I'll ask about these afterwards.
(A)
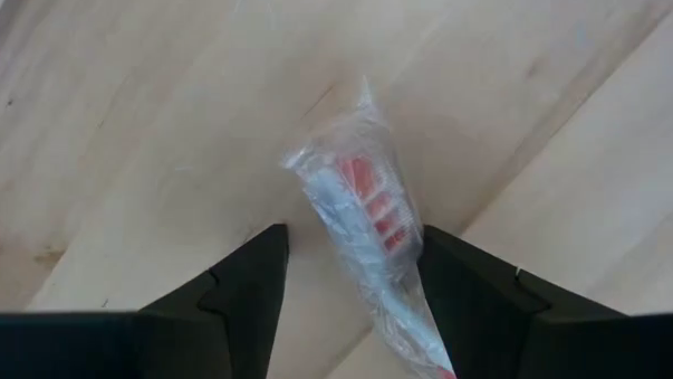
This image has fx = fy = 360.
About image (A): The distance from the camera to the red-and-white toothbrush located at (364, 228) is 10 cm.
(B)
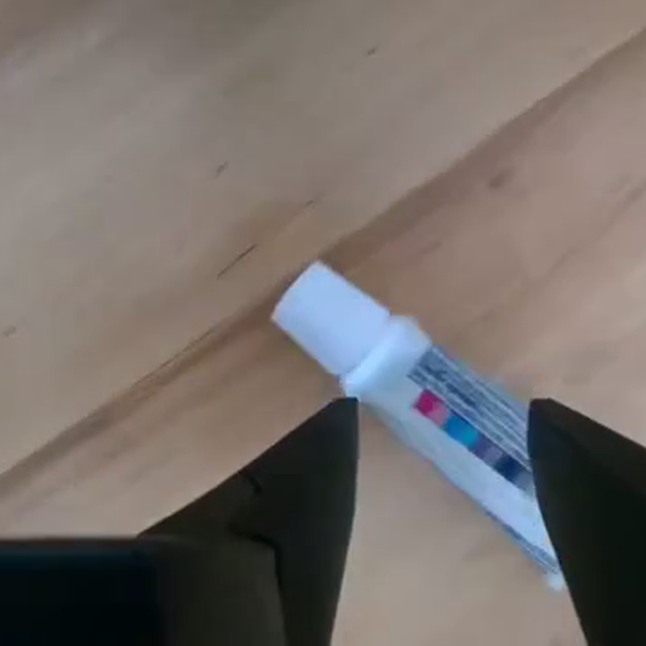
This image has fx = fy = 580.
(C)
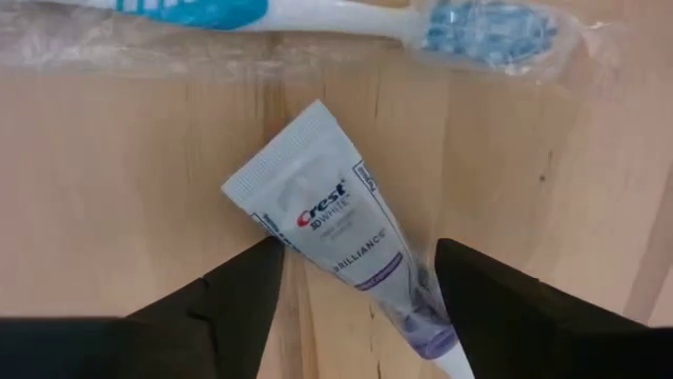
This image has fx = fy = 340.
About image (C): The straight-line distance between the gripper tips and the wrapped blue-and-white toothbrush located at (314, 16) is 7 cm.
